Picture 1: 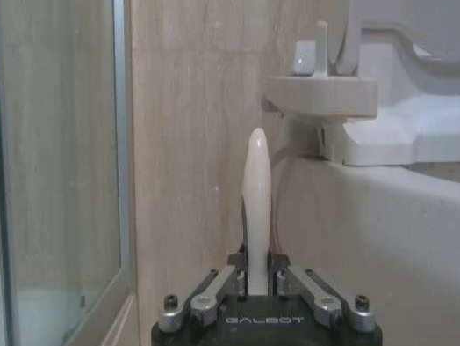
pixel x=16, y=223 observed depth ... 0.34 metres.
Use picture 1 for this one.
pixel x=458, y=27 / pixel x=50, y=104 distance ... 0.59 metres.
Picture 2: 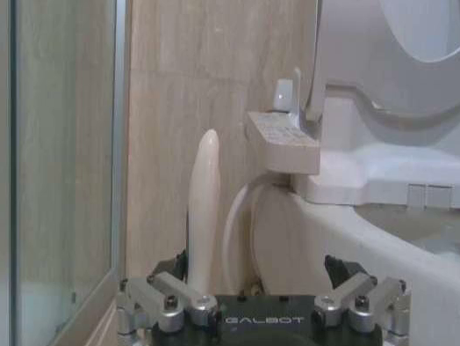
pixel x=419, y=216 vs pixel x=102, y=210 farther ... Pixel x=102, y=210.
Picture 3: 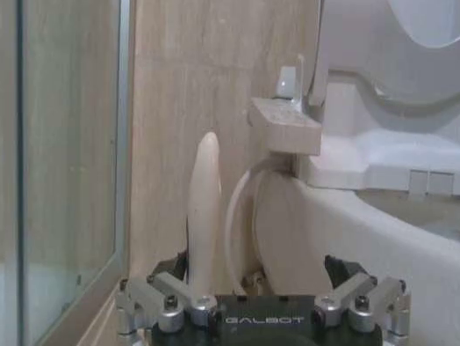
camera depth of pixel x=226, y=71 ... 0.72 metres.
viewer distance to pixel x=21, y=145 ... 0.38 metres.
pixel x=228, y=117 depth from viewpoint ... 0.71 metres.
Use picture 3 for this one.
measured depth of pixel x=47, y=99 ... 0.44 metres.
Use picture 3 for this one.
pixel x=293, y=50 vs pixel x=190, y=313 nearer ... Pixel x=190, y=313.
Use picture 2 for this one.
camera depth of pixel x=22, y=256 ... 0.40 metres.
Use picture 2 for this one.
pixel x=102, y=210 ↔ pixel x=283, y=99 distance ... 0.44 metres.
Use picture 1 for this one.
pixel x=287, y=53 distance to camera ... 0.65 metres.
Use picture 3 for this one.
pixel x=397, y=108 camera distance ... 0.48 metres.
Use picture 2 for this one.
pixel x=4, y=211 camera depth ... 0.36 metres.
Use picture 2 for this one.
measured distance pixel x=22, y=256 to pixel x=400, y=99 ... 0.60 metres.
